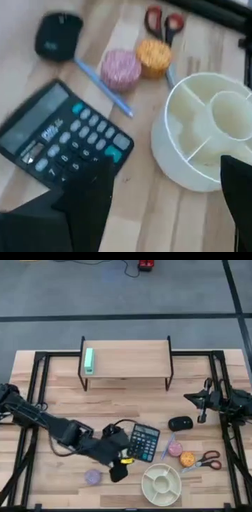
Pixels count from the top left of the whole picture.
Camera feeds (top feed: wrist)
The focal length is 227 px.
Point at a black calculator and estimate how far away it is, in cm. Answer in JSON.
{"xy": [62, 133], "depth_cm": 29.4}
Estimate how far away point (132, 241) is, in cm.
30.0
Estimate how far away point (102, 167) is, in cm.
9.0
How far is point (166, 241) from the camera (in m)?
0.311
